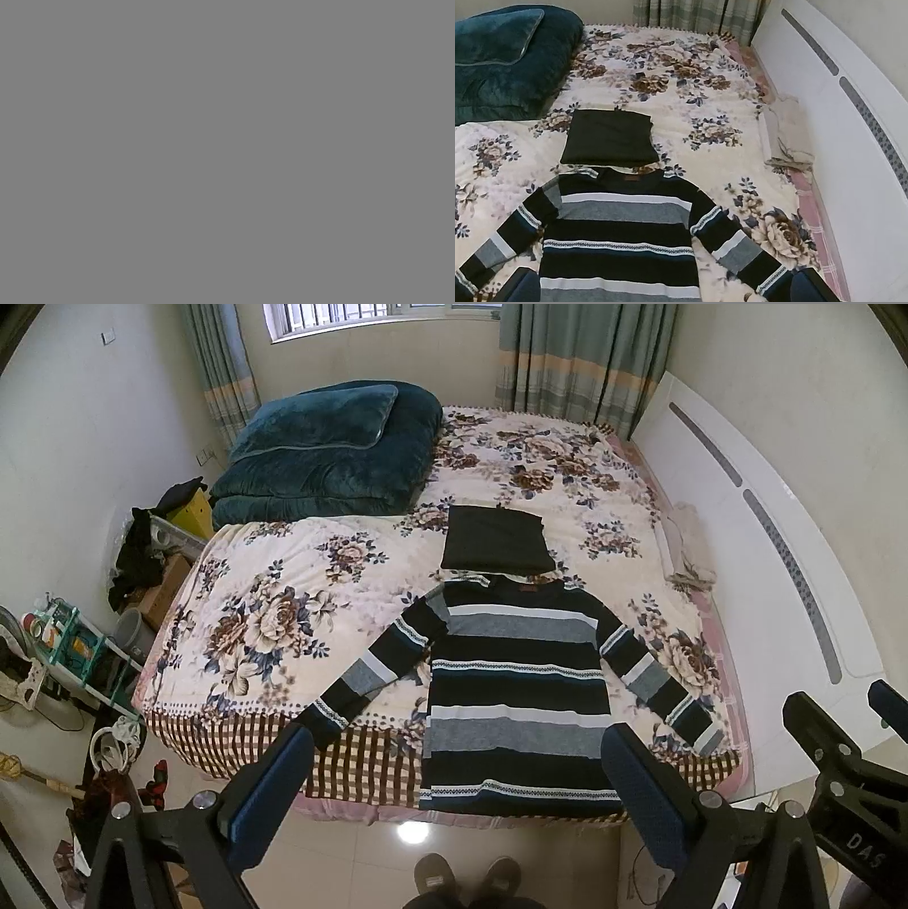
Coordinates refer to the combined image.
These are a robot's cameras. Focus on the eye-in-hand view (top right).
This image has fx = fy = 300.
From the camera's viewpoint, the farther of the striped long-sleeved sweater located at (618, 261) and the folded teal quilt located at (488, 67) is the folded teal quilt.
Depth-wise, of the folded black garment located at (611, 141) and the white headboard located at (872, 165), the nearer is the white headboard.
For the folded black garment located at (611, 141), the width is 301 millimetres.
